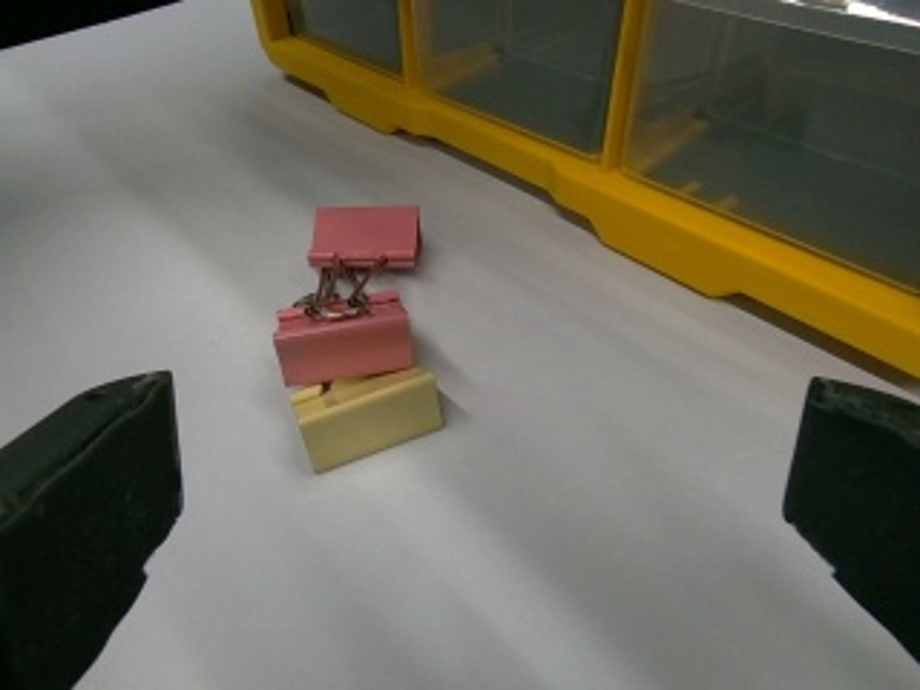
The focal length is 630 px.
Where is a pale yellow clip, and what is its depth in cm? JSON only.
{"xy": [366, 418], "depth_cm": 18.2}
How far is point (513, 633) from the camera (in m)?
0.15
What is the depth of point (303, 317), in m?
0.20
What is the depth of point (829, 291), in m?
0.19
